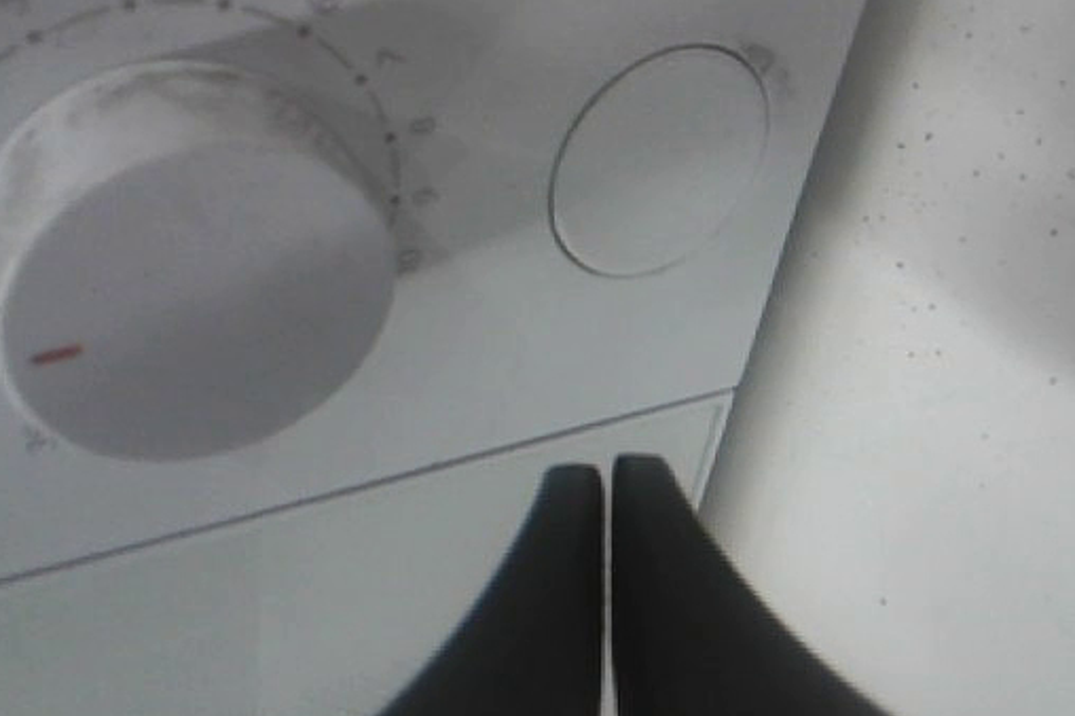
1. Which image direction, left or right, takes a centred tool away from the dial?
right
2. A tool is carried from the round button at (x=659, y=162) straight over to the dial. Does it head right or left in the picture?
left
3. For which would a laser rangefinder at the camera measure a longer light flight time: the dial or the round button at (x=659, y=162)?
the round button
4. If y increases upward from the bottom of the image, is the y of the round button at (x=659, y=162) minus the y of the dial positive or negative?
positive
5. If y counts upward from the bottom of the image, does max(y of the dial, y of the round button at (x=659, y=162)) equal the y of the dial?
no
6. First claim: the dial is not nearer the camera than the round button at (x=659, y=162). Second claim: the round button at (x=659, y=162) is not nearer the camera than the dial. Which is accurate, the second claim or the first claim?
the second claim
